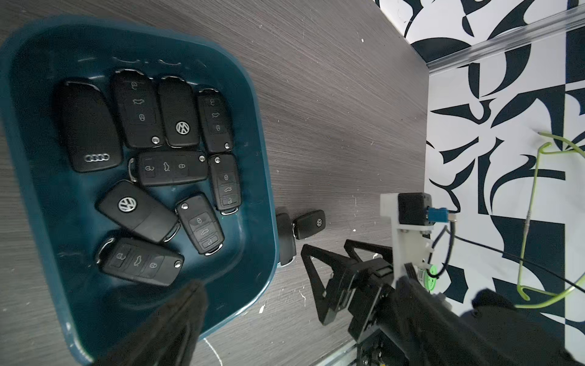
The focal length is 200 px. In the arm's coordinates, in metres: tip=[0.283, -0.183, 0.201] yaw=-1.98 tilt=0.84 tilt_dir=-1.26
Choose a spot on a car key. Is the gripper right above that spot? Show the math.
Car key: pixel (126, 203)
Going straight down, the gripper lands at: (198, 232)
Error right in the picture: about -0.061 m
Error up in the picture: about 0.032 m
Picture right, in the arm's axes = (cos(yaw), sin(yaw)) = (cos(-1.98), sin(-1.98)) = (-0.398, -0.917)
Picture up, in the arm's axes = (-sin(yaw), cos(yaw)) = (0.917, -0.398)
Move = error right * picture right + error up * picture up = -0.061 * (-0.398, -0.917) + 0.032 * (0.917, -0.398) = (0.054, 0.043) m
New position = tip + move = (0.283, -0.183) + (0.054, 0.043) = (0.337, -0.140) m
Length of the move = sqrt(0.054^2 + 0.043^2) = 0.069 m
Lined up (within 0.02 m)? 0.069 >= 0.02, so no
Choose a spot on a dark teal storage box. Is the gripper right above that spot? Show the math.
Dark teal storage box: pixel (62, 47)
Going straight down, the gripper lands at: (198, 232)
Error right in the picture: about -0.097 m
Error up in the picture: about 0.134 m
Picture right, in the arm's axes = (cos(yaw), sin(yaw)) = (cos(-1.98), sin(-1.98)) = (-0.398, -0.917)
Picture up, in the arm's axes = (-sin(yaw), cos(yaw)) = (0.917, -0.398)
Move = error right * picture right + error up * picture up = -0.097 * (-0.398, -0.917) + 0.134 * (0.917, -0.398) = (0.161, 0.036) m
New position = tip + move = (0.283, -0.183) + (0.161, 0.036) = (0.444, -0.147) m
Length of the move = sqrt(0.161^2 + 0.036^2) = 0.165 m
Lined up (within 0.02 m)? 0.165 >= 0.02, so no
